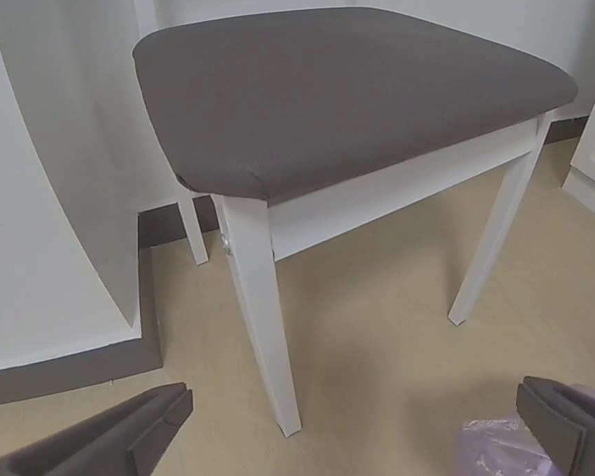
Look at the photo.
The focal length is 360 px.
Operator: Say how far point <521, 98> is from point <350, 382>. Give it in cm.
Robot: 44.8 centimetres.
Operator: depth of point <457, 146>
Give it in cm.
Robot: 26.8 centimetres.
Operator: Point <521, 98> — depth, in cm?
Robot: 23.3 centimetres.
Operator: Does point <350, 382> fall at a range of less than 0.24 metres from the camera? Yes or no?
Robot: No.
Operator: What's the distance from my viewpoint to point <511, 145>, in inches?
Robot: 12.3 inches.
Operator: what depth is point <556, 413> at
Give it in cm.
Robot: 6.6 centimetres.
